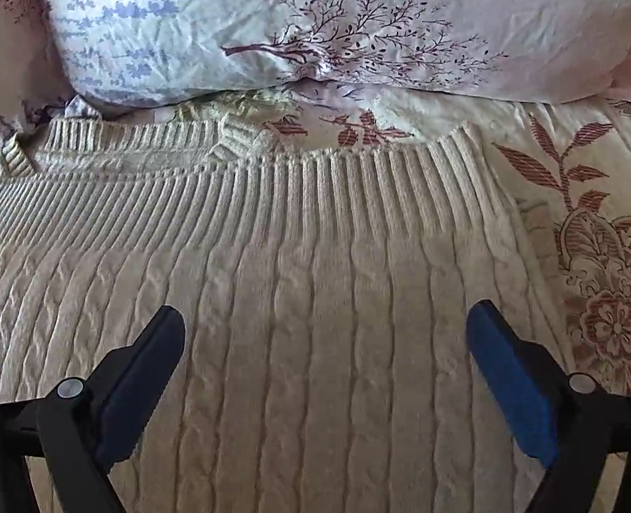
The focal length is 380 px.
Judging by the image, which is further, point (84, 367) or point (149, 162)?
point (149, 162)

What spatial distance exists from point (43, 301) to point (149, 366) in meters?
0.097

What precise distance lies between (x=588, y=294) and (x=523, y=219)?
0.173ft

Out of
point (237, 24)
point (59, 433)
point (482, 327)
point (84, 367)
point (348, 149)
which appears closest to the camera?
point (59, 433)

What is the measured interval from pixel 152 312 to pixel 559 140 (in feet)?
0.749

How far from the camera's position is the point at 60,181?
194 millimetres

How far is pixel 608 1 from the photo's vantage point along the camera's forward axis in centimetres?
10.0

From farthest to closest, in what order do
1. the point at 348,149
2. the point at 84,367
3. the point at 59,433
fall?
the point at 348,149, the point at 84,367, the point at 59,433

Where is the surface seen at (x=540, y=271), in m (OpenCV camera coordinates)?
(0.088, 0.008, 0.130)

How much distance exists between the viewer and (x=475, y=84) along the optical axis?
6.88 inches

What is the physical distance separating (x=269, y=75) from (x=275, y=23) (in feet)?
0.147

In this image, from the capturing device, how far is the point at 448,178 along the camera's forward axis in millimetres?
164

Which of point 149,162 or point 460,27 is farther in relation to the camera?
point 149,162

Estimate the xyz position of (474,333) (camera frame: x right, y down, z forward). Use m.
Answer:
(0.049, 0.025, 0.109)

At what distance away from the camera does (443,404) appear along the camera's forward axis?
0.113 meters

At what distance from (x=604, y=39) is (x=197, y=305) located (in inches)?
8.92

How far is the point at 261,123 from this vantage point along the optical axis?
198mm

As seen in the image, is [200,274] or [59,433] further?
[200,274]

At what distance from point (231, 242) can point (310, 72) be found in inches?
4.20

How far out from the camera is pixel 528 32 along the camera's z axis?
127mm

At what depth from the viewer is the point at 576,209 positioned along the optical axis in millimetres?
160

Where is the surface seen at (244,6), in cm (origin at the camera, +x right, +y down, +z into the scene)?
(-3.3, -10.8, 13.8)

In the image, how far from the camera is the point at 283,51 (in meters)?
0.168
